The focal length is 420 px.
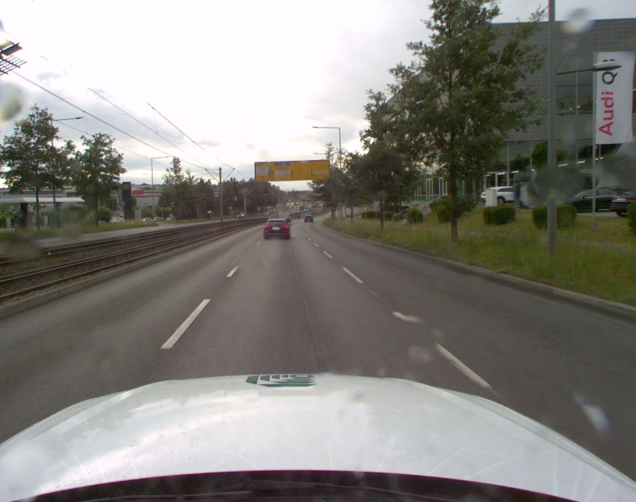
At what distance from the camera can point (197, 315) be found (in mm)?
6510

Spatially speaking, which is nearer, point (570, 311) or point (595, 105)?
point (570, 311)

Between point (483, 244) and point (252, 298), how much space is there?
935 centimetres

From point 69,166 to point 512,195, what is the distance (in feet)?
129

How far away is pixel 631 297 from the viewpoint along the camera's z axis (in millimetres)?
7280

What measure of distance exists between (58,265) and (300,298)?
34.6 feet

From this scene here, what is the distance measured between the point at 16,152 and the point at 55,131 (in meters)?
4.49

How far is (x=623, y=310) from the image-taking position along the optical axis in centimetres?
693

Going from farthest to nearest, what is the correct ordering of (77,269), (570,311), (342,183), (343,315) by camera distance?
(342,183)
(77,269)
(570,311)
(343,315)

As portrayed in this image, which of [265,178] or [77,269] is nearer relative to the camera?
[77,269]

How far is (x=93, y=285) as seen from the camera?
29.9 ft

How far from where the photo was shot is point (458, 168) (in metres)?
15.4

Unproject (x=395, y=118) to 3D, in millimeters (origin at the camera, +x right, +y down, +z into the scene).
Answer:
(2754, -4802, 15377)

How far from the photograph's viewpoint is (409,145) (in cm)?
1719

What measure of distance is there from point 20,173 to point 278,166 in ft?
99.5

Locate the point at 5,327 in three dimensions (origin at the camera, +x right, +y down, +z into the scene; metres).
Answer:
(-4.43, 1.07, 5.60)

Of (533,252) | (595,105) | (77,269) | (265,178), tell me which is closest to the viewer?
(533,252)

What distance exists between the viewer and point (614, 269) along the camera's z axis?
8908 mm

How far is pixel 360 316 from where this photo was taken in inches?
262

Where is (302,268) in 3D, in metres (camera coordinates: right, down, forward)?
(-0.54, 0.49, 12.44)

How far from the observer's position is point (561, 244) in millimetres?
11530

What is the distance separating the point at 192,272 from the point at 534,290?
830cm

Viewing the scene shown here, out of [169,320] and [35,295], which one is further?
[35,295]
